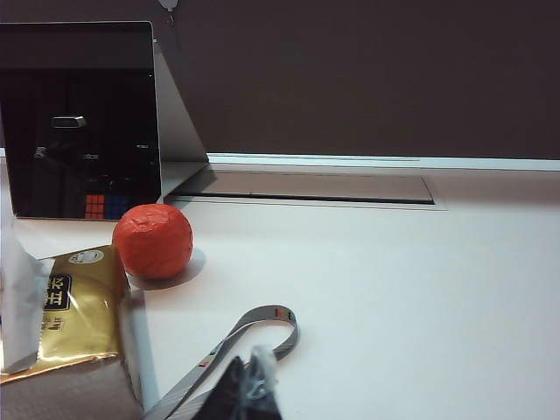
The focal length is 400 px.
Along where the gripper points, the separation between its tips and the grey lanyard at 255,328 is 0.166 m.
Measured against the claw, the orange-red ball at 153,241 lies left.
Relative to the gripper, the tissue box at 74,310 is on the left.
The orange-red ball at 153,241 lies ahead of the gripper tips, along the gripper axis, by 0.221 m.
